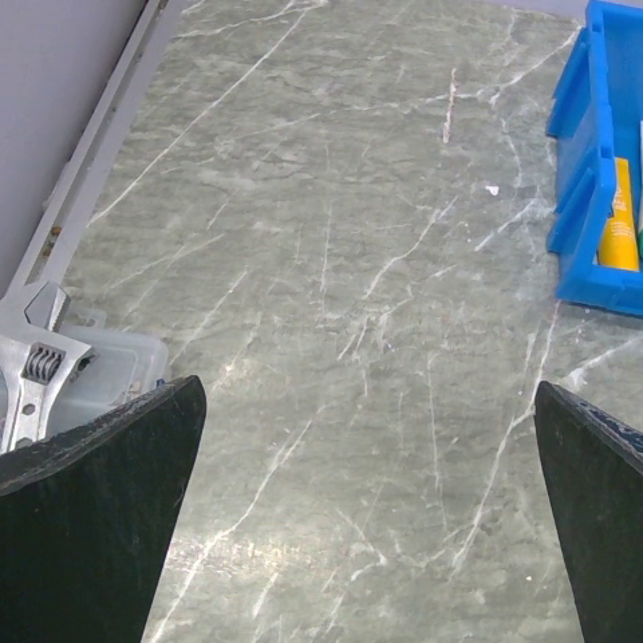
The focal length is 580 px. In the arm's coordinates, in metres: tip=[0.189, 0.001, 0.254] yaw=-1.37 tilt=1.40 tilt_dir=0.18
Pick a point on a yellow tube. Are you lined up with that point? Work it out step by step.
Yellow tube: pixel (619, 235)
Where the gripper would land if lowered vertically: (331, 542)
Gap right in the image ≈ 0.215 m
Gap up in the image ≈ 0.235 m
Image right, in the arm's axes = (cos(yaw), sin(yaw)) = (cos(-1.37), sin(-1.37)) = (0.199, -0.980)
Image up, in the arm's axes = (-sin(yaw), cos(yaw)) = (0.980, 0.199)
Move = gap right × image right + gap up × image up = 0.215 × (0.199, -0.980) + 0.235 × (0.980, 0.199) = (0.273, -0.164) m
Goal = tip + move = (0.189, 0.001) + (0.273, -0.164) = (0.462, -0.163) m
Distance to move = √(0.273² + (-0.164)²) = 0.318 m
Lined up (within 0.02 m)? 0.318 ≥ 0.02, so no
